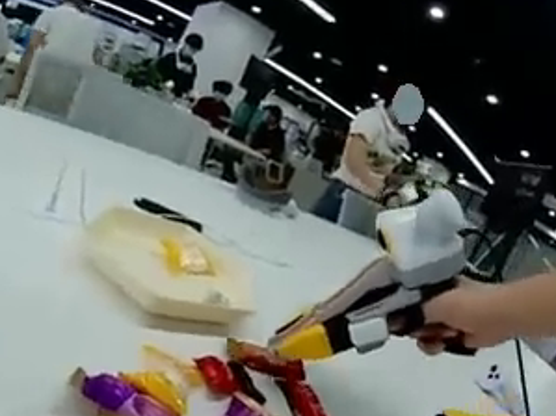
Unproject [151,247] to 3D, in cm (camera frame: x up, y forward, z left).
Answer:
(-5.0, 47.3, 15.8)

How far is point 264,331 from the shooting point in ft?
1.438

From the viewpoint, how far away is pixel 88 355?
0.250 m

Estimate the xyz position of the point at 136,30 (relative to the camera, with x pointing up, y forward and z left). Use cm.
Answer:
(288.4, 552.5, 211.7)

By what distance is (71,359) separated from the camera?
236mm

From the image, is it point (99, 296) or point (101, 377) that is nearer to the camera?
point (101, 377)

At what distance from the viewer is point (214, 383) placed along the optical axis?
0.286m

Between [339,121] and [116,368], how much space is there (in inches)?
229.20

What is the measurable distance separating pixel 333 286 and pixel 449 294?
1.463 ft

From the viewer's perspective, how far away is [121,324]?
309 millimetres

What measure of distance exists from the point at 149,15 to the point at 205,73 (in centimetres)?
158.7

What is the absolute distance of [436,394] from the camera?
1.669 feet

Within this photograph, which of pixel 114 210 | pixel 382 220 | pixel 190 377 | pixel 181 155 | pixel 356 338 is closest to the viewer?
pixel 190 377

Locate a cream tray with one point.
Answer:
[142,281]

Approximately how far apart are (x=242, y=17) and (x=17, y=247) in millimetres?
5742

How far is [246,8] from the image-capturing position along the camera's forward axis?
540.4 cm

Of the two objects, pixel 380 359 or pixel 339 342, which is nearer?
pixel 339 342

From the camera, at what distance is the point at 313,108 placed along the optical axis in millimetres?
5749
